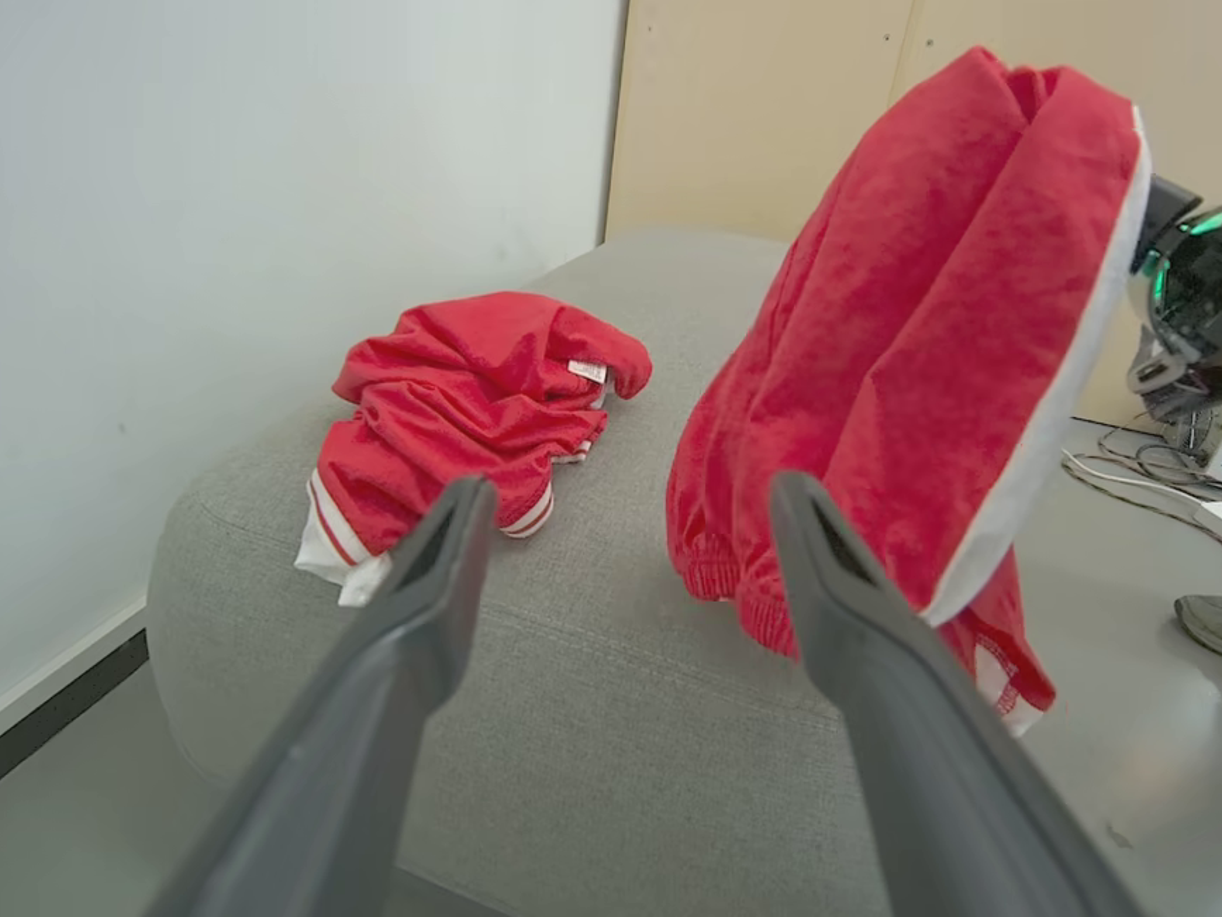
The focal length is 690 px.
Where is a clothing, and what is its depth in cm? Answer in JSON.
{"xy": [480, 386], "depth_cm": 44.6}
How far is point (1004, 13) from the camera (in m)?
1.214
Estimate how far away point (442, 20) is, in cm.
88.8
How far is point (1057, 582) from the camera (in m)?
1.040
